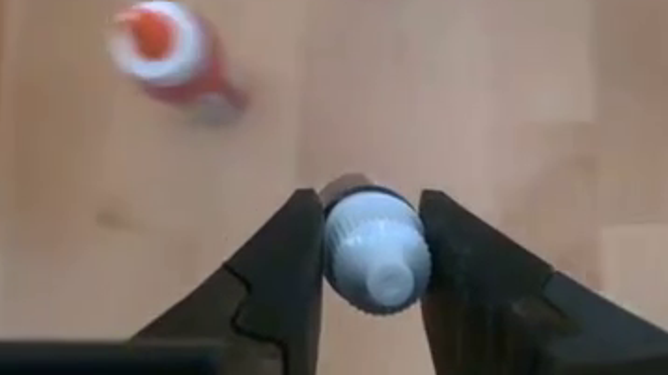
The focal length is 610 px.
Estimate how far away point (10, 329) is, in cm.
28.2
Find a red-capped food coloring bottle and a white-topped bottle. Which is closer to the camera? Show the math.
Red-capped food coloring bottle: pixel (165, 47), depth ≈ 19.5 cm
White-topped bottle: pixel (377, 250), depth ≈ 8.7 cm
Compare the depths: 8.7 < 19.5
Answer: white-topped bottle
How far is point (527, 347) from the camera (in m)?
0.06
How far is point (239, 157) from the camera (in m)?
0.29
